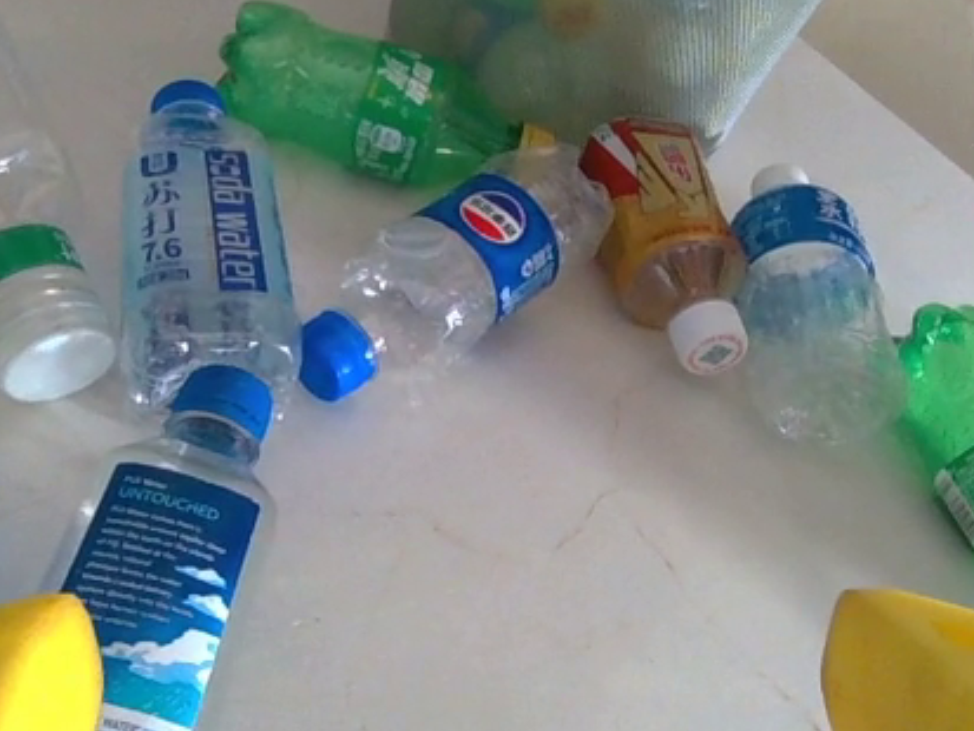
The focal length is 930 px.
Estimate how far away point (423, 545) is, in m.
0.32
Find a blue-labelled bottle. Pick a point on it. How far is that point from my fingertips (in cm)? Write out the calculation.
Where the fingertips would meet: pixel (459, 640), depth ≈ 9.4 cm
Blue-labelled bottle: pixel (203, 251), depth ≈ 30.6 cm
Forward = object depth − fingertip depth = 30.6 − 9.4 = 21.2 cm
Right of the fingertips ≈ -8.1 cm
Down from the fingertips ≈ -5.0 cm
Distance = √(forward² + right² + down²) = √(21.2² + (-8.1)² + (-5.0)²) = 23.2 cm
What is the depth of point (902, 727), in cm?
7.9
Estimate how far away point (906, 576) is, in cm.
37.1
